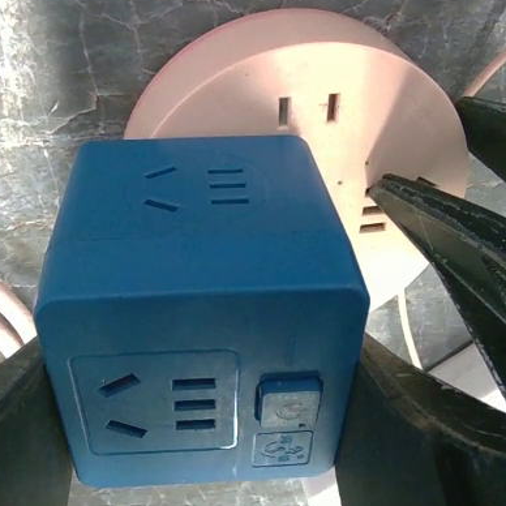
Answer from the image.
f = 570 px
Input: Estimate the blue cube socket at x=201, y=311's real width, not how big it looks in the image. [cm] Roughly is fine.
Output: About 6 centimetres.
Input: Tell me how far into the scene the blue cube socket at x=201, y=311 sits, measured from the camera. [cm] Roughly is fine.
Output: Its depth is about 10 centimetres.
